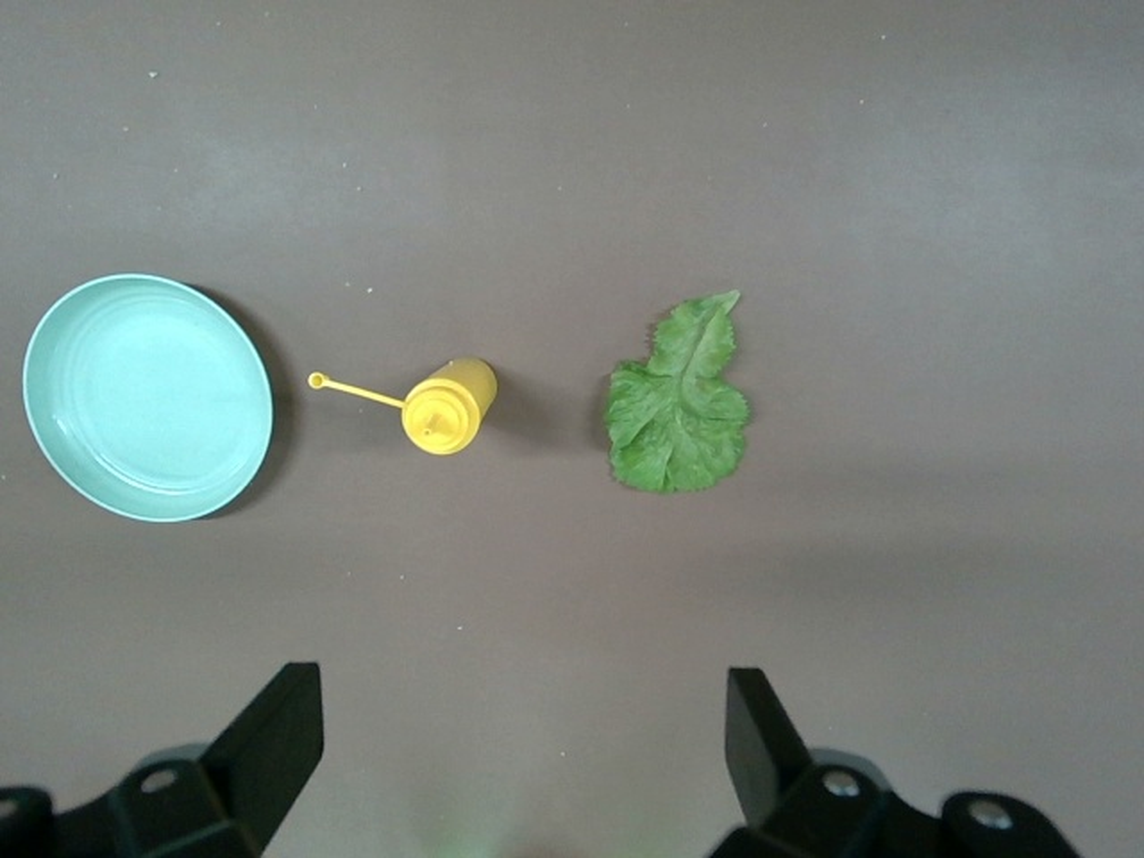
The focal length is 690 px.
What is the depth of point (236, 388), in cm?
55.7
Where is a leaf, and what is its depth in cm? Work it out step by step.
Location: (676, 419)
Edges: (668, 315), (682, 491)
Size in the image = sqrt((682 - 668)^2 + (491 - 315)^2) = 177 px
Actual size ≈ 14.3 cm
Distance = focal length * actual size / size in the image = 690 * 14.3 / 177 = 55.7 cm
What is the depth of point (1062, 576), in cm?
58.1
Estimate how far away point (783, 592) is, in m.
0.59
